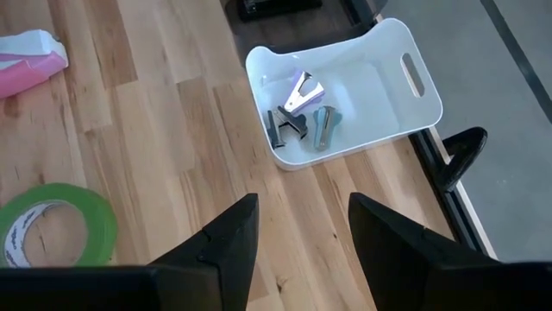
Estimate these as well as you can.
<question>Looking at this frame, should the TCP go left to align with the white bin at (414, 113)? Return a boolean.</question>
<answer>false</answer>
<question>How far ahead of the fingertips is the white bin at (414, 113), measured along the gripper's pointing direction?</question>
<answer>246 mm.</answer>
